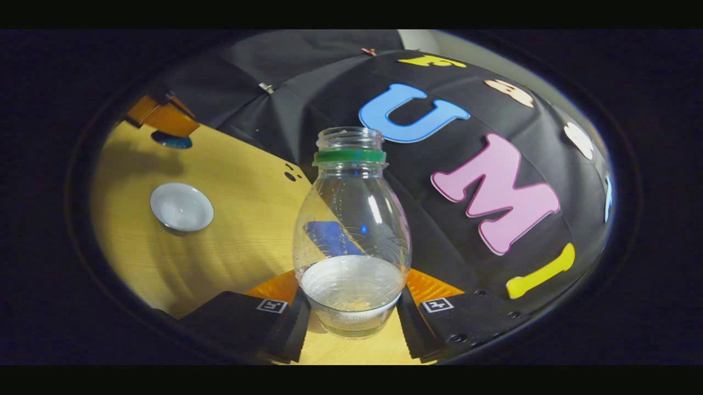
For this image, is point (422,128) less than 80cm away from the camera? yes
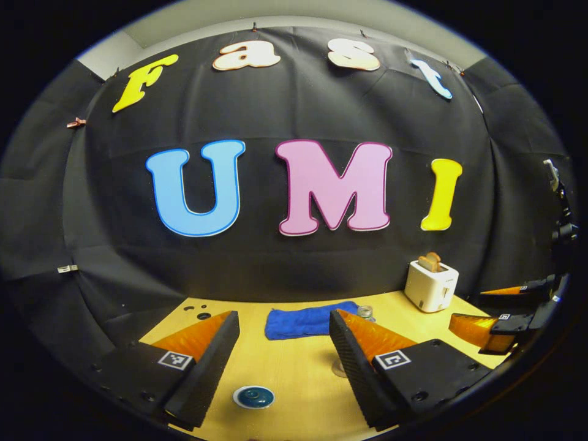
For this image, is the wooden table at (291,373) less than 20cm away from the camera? no
